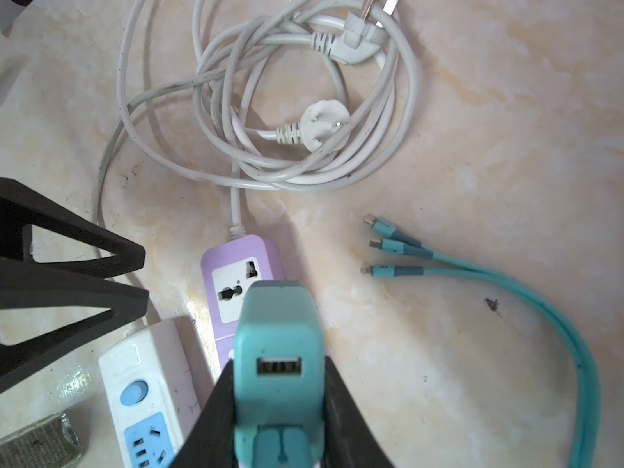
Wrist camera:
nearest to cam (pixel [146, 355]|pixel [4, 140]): pixel [146, 355]
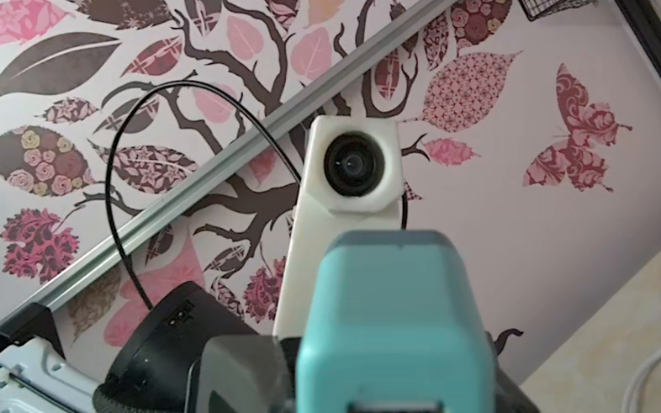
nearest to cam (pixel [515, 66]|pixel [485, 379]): pixel [485, 379]
